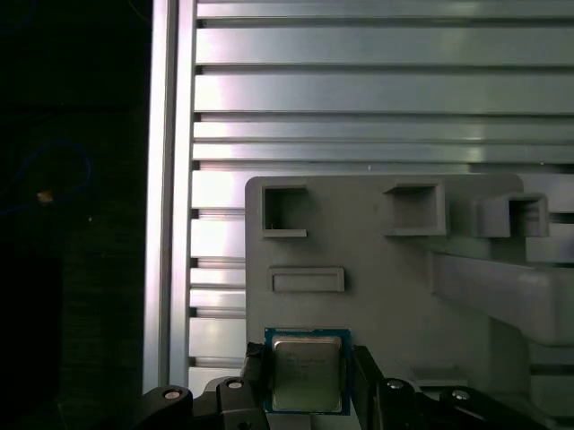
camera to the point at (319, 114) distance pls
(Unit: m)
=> From where the picture was taken, the point at (319, 114) is about 0.289 metres away.
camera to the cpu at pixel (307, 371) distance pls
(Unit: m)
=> From where the picture was taken, the cpu at pixel (307, 371) is about 0.148 metres away.
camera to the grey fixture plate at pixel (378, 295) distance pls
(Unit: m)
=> From where the picture was taken, the grey fixture plate at pixel (378, 295) is about 0.274 metres away.
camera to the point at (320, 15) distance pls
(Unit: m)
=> From where the picture was taken, the point at (320, 15) is about 0.292 metres away.
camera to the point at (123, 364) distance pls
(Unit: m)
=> From where the picture was taken, the point at (123, 364) is about 1.119 metres away.
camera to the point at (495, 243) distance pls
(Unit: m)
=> From where the picture was taken, the point at (495, 243) is about 0.274 metres away.
